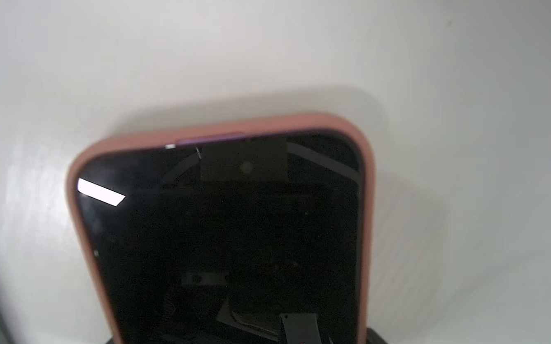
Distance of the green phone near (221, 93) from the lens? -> I can't tell, because I don't see any green phone.
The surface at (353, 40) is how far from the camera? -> About 7.0cm from the camera.
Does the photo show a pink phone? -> Yes.
